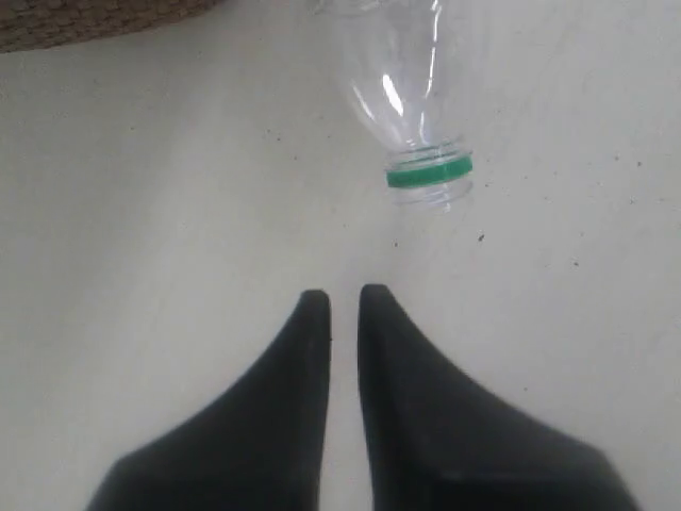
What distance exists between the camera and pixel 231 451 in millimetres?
62

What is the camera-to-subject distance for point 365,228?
0.25m

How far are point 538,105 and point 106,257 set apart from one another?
10.45 inches

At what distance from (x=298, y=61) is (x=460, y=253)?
0.12 m

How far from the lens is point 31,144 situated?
0.34 m

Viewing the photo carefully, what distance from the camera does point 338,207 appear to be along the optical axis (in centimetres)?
25.5

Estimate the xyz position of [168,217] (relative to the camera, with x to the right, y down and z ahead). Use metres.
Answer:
(-0.098, -0.008, 0.304)

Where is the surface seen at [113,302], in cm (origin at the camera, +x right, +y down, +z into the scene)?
(-14.4, 4.6, 33.9)

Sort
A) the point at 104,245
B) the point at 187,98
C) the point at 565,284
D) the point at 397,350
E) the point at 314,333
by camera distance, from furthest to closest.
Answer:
the point at 104,245
the point at 187,98
the point at 565,284
the point at 314,333
the point at 397,350

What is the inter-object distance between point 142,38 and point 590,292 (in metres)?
0.25

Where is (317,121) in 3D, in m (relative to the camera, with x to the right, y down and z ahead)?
(-0.010, -0.053, 0.251)

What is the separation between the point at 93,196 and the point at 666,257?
305 millimetres

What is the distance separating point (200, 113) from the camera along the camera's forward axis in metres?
0.28

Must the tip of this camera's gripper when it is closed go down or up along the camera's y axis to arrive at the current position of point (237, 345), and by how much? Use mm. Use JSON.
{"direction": "down", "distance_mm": 33}

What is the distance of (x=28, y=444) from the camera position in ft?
1.35

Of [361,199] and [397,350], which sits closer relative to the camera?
[397,350]

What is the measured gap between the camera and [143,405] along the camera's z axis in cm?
34.6

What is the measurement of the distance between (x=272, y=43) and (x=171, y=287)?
15.5 cm

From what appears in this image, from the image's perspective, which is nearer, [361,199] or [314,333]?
[314,333]

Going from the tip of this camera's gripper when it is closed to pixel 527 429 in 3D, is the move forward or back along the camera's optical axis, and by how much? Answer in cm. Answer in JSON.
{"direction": "back", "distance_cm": 5.6}

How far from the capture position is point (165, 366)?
33.0 cm

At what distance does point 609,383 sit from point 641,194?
79mm

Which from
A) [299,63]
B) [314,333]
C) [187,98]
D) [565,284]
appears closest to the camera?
[314,333]

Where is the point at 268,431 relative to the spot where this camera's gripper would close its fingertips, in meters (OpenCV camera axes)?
(-0.011, -0.006, -0.051)

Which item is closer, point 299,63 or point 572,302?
point 572,302

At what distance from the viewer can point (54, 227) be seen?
0.35 m

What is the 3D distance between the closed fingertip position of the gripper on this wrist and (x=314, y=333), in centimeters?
1.6
